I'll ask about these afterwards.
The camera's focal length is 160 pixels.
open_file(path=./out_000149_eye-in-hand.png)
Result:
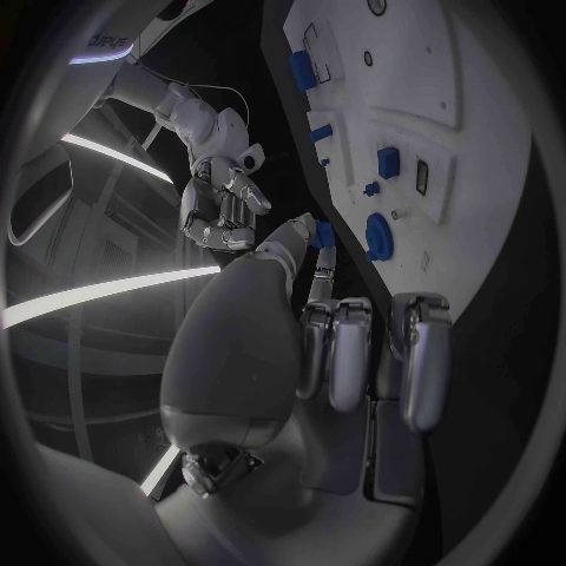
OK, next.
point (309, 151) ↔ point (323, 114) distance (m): 0.26
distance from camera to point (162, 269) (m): 2.28
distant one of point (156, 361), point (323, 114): point (156, 361)
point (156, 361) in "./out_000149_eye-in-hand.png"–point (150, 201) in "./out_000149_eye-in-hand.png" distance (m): 2.22
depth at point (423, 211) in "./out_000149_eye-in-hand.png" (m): 0.11
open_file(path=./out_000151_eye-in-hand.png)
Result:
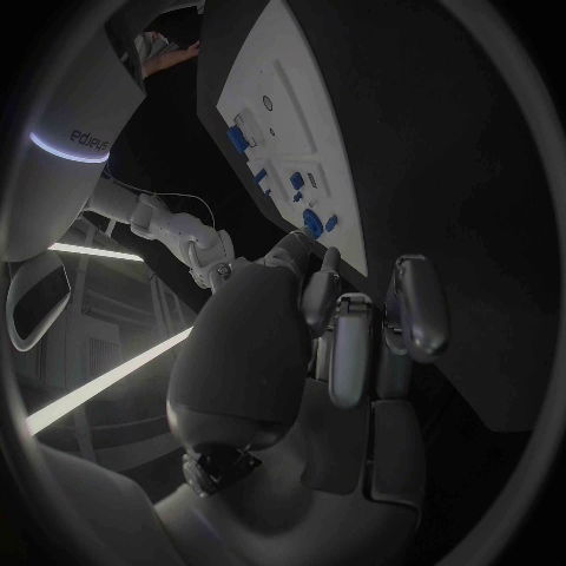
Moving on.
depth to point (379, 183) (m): 0.16
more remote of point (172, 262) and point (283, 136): point (172, 262)
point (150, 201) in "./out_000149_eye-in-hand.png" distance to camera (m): 2.14
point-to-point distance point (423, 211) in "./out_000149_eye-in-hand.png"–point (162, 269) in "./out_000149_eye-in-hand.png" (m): 3.13
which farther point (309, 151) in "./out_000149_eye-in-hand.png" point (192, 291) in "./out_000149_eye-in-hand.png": point (192, 291) in "./out_000149_eye-in-hand.png"
